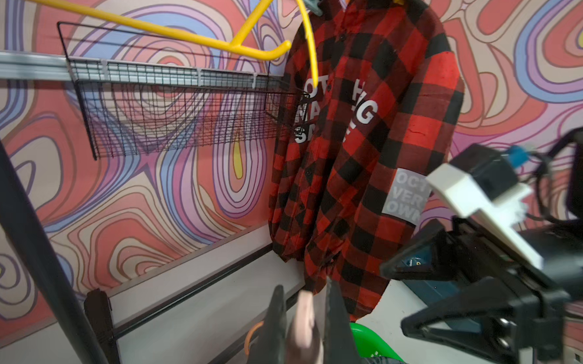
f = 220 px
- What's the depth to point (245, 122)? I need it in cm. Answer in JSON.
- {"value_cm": 60.7}
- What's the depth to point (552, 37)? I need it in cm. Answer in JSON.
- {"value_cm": 46.0}
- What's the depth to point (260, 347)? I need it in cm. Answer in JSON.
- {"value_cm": 6.5}
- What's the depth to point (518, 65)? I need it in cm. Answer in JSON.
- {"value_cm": 50.4}
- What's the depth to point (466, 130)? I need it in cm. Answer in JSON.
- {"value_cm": 60.6}
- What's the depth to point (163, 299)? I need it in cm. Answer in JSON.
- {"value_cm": 51.6}
